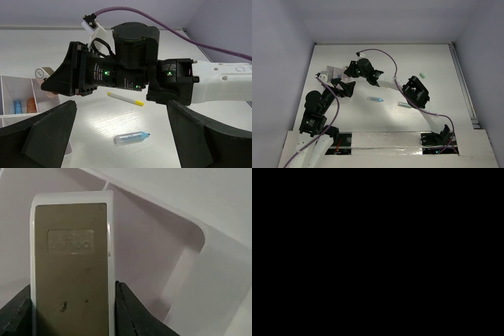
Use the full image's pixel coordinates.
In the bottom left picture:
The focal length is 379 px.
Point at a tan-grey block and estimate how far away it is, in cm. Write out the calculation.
Location: (72, 288)
Endpoints: (30, 292), (114, 290)
Span in pixels = √((114 - 30)² + (292 - 290)²) = 84 px
Real span ≈ 2.7 cm
Distance from the camera = focal length · real span / span in pixels = 379 · 2.7 / 84 = 12.2 cm
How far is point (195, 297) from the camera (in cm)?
17.0
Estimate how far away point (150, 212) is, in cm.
19.4
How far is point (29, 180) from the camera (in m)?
0.204
